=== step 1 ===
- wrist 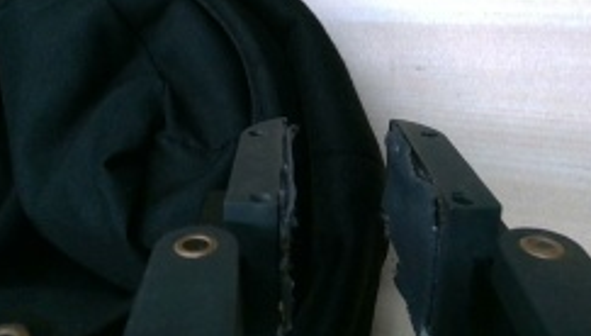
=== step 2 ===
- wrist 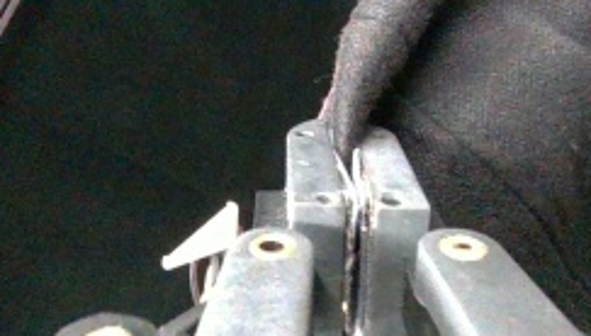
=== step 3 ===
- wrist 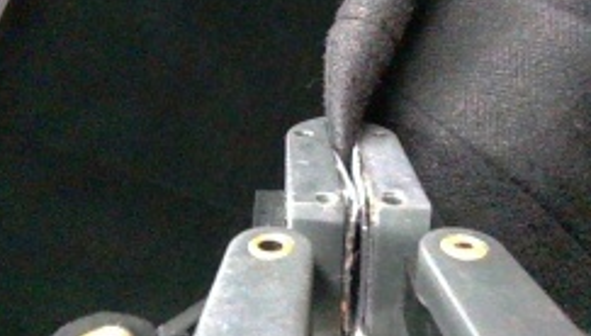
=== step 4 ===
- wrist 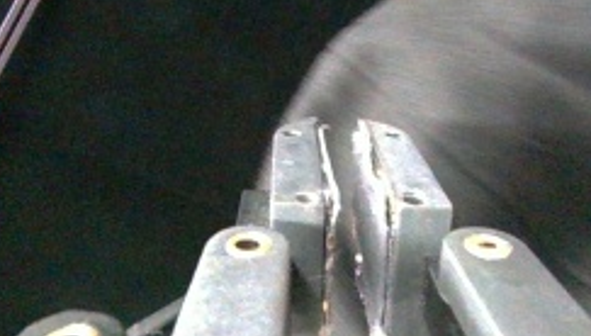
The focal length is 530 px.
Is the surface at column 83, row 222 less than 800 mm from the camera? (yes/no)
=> no
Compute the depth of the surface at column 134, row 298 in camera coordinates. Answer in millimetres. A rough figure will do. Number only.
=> 1303
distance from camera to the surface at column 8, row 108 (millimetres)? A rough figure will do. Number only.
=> 1056
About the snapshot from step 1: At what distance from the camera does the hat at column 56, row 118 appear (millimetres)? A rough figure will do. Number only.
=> 170
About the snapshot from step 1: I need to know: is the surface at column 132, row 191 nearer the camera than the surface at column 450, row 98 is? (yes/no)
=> yes
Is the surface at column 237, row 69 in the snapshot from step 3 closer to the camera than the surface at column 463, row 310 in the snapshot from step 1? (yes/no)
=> no
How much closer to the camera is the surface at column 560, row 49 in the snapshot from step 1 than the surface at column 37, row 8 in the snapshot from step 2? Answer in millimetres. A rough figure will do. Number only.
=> 946
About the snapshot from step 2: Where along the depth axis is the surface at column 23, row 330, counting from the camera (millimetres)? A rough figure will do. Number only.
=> 1313
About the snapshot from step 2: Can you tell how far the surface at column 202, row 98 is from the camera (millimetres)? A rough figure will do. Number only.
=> 1381
